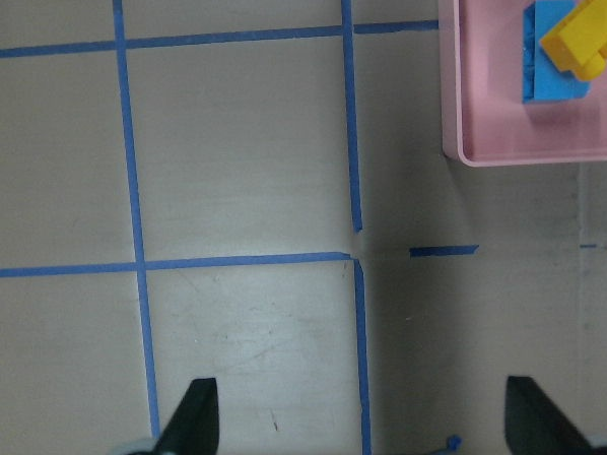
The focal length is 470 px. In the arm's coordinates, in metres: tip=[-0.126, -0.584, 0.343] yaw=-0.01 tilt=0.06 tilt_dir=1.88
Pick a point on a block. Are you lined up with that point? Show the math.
Block: pixel (590, 38)
Going straight down, the gripper lands at: (348, 248)
Offset right in the picture ≈ 0.218 m
Offset up in the picture ≈ 0.193 m
Picture right, in the arm's axes = (cos(yaw), sin(yaw)) = (cos(-0.01), sin(-0.01)) = (1.000, -0.010)
Picture up, in the arm's axes = (-sin(yaw), cos(yaw)) = (0.010, 1.000)
Move = offset right * picture right + offset up * picture up = 0.218 * (1.000, -0.010) + 0.193 * (0.010, 1.000) = (0.220, 0.191) m
New position = tip + move = (-0.126, -0.584) + (0.220, 0.191) = (0.094, -0.393) m
Length of the move = sqrt(0.220^2 + 0.191^2) = 0.291 m
Lined up (within 0.02 m)? 0.291 >= 0.02, so no
